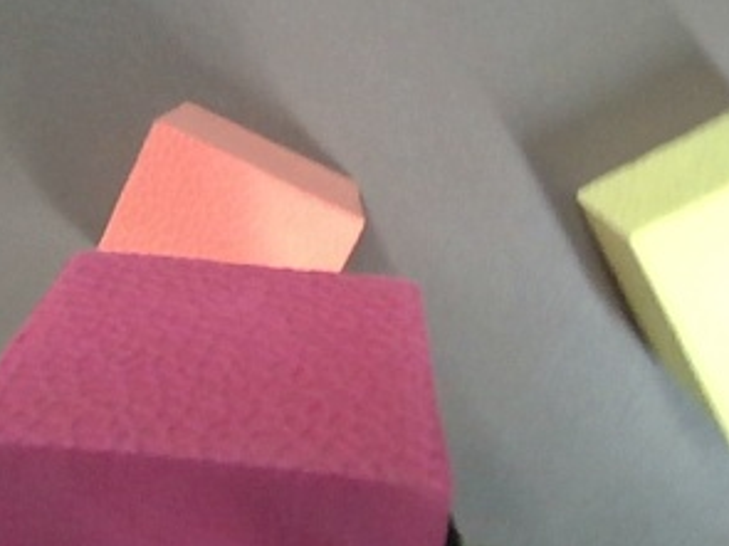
Prompt: Which is farther from the spot the photo was taken from, the red block @ x=196, y=487 or the point at x=636, y=322?
Response: The point at x=636, y=322

Prompt: Could you work out the distance between the red block @ x=196, y=487 and the point at x=359, y=144 (centimetres)?
Response: 20.0 cm

Prompt: For my depth test, please say which of the point at x=369, y=292 and the point at x=517, y=285 is the farther object.
Response: The point at x=517, y=285

Prompt: the camera and the point at x=391, y=28 less than 10 cm apart?
Response: No

Prompt: Need depth of the point at x=359, y=144 from the camera. Give it in centimetres.
Response: 30.0 cm

Prompt: Compute the depth of the point at x=505, y=480 in camera coordinates. Give it in centimetres.
Response: 33.1 cm

Prompt: does the camera sit more than 5.6 cm from the point at x=129, y=332
Response: Yes

Prompt: If you measured straight from the point at x=129, y=332 to the point at x=505, y=480 with a ruler, what would you get (centimetres)?
Response: 22.1 cm

